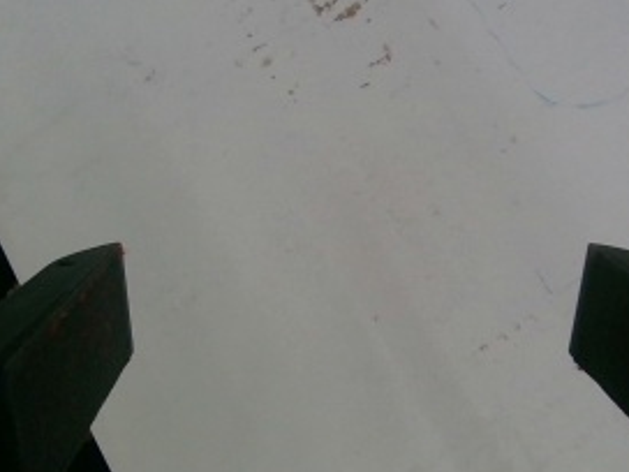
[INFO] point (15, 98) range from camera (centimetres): 29.1
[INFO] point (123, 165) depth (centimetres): 28.4
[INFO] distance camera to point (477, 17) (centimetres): 28.0
